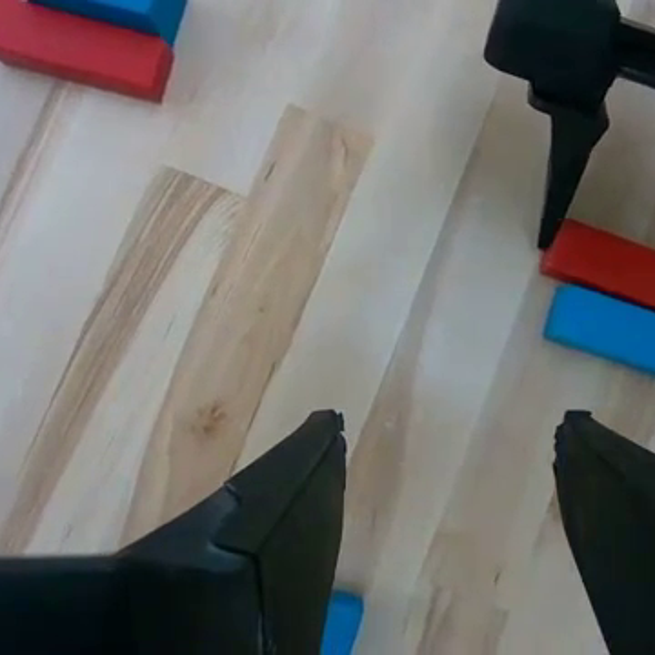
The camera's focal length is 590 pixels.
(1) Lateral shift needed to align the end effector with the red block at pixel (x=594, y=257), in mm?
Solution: Right by 76 millimeters
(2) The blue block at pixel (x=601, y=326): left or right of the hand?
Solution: Right
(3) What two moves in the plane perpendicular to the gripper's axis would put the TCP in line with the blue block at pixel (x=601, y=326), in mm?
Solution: Right by 77 millimeters, down by 29 millimeters
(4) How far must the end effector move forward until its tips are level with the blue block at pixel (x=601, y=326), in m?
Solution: 0.144 meters
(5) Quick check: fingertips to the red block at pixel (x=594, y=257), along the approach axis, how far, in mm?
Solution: 159 millimeters
